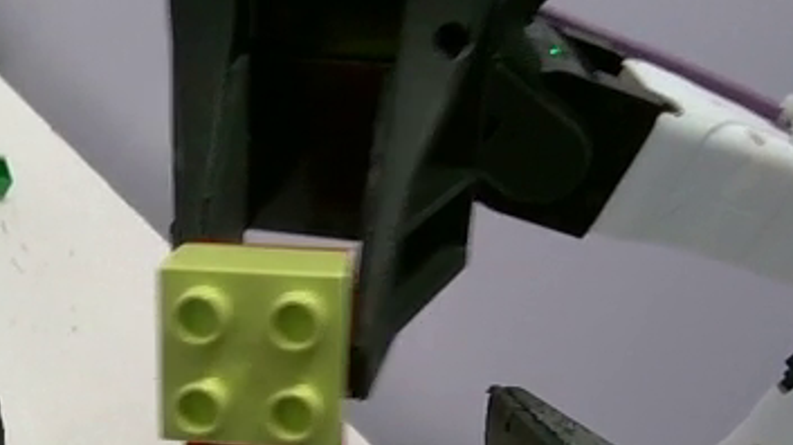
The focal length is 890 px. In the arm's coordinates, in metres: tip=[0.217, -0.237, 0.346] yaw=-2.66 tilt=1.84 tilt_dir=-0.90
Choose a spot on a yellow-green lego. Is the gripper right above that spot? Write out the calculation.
Yellow-green lego: pixel (254, 320)
Going straight down, the gripper lands at: (238, 404)
Offset right in the image ≈ -0.005 m
Offset up in the image ≈ 0.005 m
Image right, in the arm's axes = (cos(yaw), sin(yaw)) = (cos(-2.66), sin(-2.66)) = (-0.886, -0.463)
Image up, in the arm's axes = (-sin(yaw), cos(yaw)) = (0.463, -0.886)
Move = offset right × image right + offset up × image up = -0.005 × (-0.886, -0.463) + 0.005 × (0.463, -0.886) = (0.007, -0.002) m
Goal = tip + move = (0.217, -0.237) + (0.007, -0.002) = (0.224, -0.239) m
Length of the move = √(0.007² + (-0.002)²) = 0.007 m
Lined up (within 0.02 m)? 0.007 < 0.02, so yes
